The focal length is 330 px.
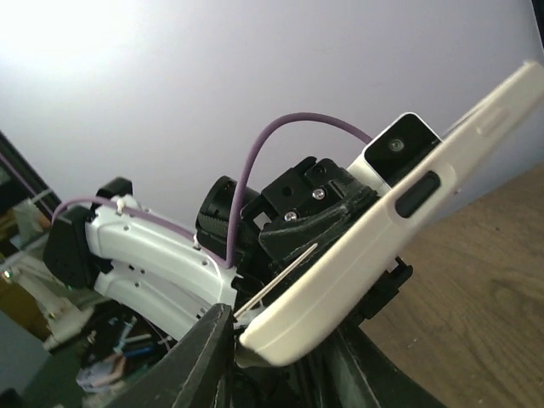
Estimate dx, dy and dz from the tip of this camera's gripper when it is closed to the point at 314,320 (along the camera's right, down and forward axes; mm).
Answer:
(7, -11, -28)

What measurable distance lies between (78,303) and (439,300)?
1.27m

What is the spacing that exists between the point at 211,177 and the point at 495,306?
53.0 cm

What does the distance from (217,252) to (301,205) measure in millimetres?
140

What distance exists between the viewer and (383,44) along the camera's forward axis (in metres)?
0.63

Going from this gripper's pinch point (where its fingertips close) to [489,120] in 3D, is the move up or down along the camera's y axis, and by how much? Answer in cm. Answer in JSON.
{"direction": "up", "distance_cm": 5.9}

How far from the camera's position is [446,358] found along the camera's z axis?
0.43m

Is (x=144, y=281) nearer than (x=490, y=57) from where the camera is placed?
Yes

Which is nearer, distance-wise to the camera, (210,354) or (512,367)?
(210,354)

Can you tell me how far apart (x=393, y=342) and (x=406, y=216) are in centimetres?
48.6

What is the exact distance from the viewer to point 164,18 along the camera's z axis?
58.3 centimetres

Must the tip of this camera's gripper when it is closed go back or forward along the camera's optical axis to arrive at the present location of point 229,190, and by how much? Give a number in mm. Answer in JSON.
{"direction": "forward", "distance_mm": 187}

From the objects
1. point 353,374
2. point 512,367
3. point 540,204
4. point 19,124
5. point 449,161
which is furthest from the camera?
point 19,124

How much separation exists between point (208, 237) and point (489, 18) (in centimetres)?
70.3

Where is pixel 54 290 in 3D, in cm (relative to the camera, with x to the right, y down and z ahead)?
(-78.8, 31.6, 120.0)

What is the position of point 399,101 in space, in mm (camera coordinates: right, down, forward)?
(263, -208, 669)

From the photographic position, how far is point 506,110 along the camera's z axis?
0.10 m

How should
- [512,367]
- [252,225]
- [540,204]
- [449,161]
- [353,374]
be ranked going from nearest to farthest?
[353,374], [449,161], [252,225], [512,367], [540,204]

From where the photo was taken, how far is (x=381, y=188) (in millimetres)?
211

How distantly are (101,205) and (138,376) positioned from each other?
1.877 ft

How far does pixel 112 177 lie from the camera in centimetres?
66.7

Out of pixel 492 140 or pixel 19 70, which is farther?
pixel 19 70

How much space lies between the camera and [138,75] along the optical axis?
2.005ft

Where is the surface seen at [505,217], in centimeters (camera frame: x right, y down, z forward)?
(42.2, 2.4, 59.0)

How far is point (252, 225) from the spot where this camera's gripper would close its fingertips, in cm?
12.5

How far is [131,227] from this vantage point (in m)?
0.35

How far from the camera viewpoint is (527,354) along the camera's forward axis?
38.6 centimetres
